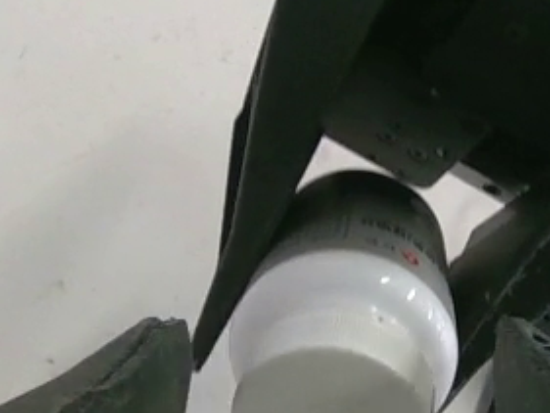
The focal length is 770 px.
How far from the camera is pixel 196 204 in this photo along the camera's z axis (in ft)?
1.502

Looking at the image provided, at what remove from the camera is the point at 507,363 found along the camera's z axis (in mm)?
114

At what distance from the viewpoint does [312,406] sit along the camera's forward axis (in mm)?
144

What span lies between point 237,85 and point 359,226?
14.40 inches

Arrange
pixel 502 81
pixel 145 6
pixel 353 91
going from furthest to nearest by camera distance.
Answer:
1. pixel 145 6
2. pixel 353 91
3. pixel 502 81

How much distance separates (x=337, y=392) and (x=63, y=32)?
40.5 centimetres

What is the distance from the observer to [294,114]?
16.7 centimetres

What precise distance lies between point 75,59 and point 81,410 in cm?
41.7

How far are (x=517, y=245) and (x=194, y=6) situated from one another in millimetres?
426

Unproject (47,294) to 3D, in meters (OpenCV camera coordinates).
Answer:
(-0.112, 0.044, 0.391)

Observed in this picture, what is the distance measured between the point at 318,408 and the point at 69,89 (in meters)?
0.367

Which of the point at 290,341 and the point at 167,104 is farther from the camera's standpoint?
the point at 167,104

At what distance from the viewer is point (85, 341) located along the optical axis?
384 mm

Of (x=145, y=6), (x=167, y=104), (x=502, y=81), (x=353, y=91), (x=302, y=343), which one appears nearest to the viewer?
(x=302, y=343)

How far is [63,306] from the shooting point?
39.0 cm

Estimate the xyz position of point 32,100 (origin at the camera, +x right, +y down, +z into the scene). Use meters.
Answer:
(-0.138, -0.060, 0.453)

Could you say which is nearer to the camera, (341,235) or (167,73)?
(341,235)

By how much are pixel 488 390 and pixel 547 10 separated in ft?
1.194

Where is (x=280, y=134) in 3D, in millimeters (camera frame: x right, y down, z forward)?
(2, -16, 170)

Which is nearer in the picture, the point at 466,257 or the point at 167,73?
the point at 466,257

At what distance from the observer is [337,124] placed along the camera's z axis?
0.709ft

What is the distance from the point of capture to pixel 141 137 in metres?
0.470

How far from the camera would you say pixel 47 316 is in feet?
1.260
